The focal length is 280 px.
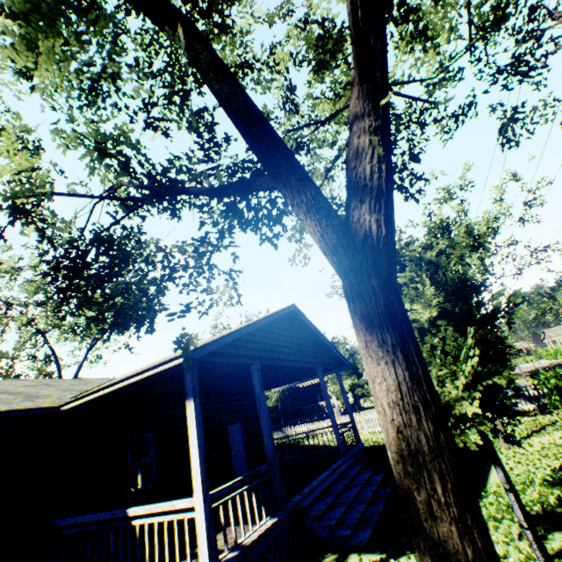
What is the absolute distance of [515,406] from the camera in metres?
4.97

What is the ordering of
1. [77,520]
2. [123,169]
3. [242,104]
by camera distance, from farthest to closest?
[77,520] > [242,104] > [123,169]

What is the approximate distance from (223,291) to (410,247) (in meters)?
5.69

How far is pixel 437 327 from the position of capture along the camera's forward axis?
5430 mm

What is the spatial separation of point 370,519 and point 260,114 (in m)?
9.33

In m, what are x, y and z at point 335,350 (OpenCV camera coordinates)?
(2.56, 3.31, 13.30)

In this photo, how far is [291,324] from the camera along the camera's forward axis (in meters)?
11.4

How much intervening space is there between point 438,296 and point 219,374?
605 centimetres

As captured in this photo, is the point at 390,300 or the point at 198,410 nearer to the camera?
the point at 390,300

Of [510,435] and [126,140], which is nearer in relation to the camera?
[126,140]

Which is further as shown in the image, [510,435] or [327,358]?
[327,358]

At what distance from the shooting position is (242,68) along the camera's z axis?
2738mm

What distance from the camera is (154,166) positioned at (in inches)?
48.3

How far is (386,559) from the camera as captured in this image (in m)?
5.46

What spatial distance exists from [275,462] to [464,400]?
15.4ft

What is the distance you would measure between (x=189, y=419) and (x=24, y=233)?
456 centimetres

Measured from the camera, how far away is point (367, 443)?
54.9 feet

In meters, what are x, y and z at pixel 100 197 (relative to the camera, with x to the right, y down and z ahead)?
(-1.02, -0.47, 1.58)

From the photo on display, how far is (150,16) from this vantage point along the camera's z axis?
1.49 meters

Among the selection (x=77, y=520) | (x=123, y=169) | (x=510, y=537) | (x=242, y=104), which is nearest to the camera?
(x=123, y=169)

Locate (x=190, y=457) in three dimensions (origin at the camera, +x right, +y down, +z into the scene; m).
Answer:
(-3.47, 6.72, 10.73)

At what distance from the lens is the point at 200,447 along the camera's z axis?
5.30 metres

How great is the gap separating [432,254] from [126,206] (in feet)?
18.4
